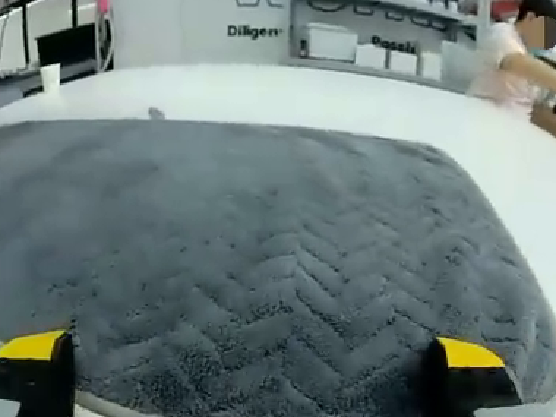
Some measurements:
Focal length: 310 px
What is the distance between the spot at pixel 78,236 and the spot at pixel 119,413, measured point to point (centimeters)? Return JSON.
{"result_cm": 12.3}
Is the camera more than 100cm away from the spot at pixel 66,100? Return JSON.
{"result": false}
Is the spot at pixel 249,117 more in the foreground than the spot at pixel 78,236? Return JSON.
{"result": false}
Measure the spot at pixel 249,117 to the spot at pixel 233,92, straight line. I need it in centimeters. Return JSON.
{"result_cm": 18.5}
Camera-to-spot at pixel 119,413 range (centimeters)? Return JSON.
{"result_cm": 8.2}
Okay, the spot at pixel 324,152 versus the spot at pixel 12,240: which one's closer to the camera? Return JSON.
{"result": "spot at pixel 12,240"}
